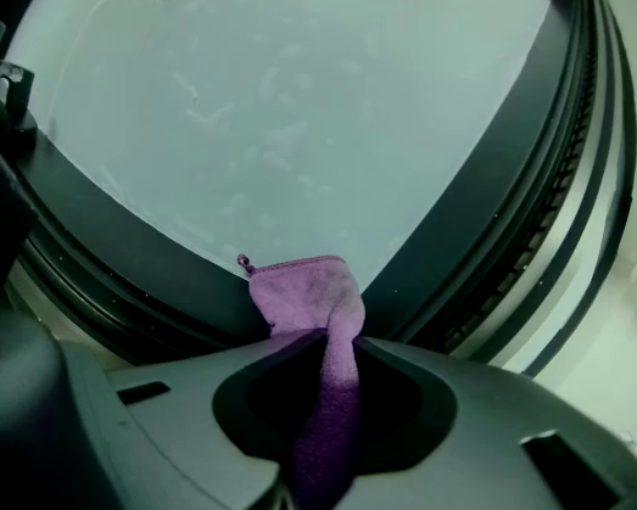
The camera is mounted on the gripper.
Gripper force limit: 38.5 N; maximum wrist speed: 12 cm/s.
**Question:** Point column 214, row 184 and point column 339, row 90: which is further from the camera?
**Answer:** point column 214, row 184

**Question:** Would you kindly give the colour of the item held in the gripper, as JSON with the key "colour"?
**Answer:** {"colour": "purple"}

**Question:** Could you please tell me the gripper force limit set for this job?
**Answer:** 38.5 N

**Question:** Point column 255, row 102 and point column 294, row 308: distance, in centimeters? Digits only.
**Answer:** 13

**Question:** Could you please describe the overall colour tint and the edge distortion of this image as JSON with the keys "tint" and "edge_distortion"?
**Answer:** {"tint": "greenish", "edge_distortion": "curved, as with a wide-angle lens"}

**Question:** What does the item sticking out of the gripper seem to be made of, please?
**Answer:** It seems to be made of a soft, fuzzy fabric.

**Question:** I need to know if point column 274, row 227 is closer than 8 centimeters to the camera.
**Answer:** no

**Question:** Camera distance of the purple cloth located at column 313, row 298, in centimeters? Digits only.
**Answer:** 12

